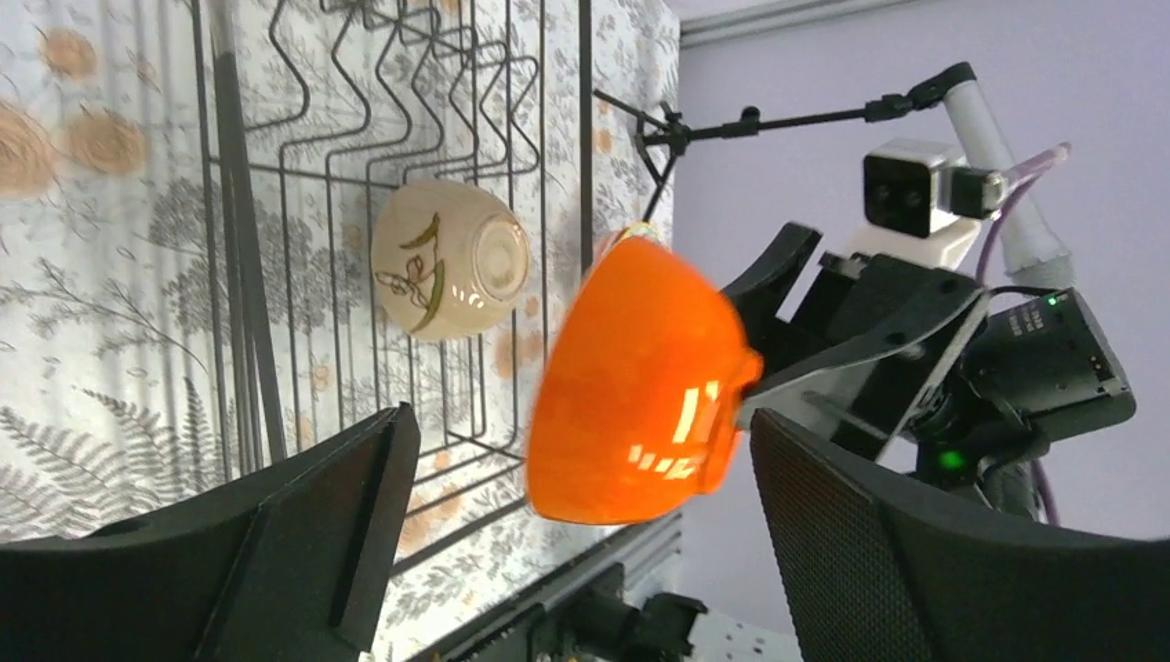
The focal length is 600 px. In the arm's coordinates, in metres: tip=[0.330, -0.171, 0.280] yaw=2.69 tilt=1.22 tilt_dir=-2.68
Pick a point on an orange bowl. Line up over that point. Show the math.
Orange bowl: pixel (656, 364)
Going straight down, the gripper lands at: (111, 365)
Error right in the picture: about 0.051 m
Error up in the picture: about 0.008 m
Picture right, in the arm's axes = (cos(yaw), sin(yaw)) = (cos(2.69), sin(2.69)) = (-0.900, 0.436)
Picture up, in the arm's axes = (-sin(yaw), cos(yaw)) = (-0.436, -0.900)
Move = error right * picture right + error up * picture up = 0.051 * (-0.900, 0.436) + 0.008 * (-0.436, -0.900) = (-0.049, 0.015) m
Target = tip + move = (0.330, -0.171) + (-0.049, 0.015) = (0.281, -0.156) m
Distance to move = sqrt((-0.049)^2 + 0.015^2) = 0.051 m
Lined up already (within 0.02 m)? 0.051 >= 0.02, so no
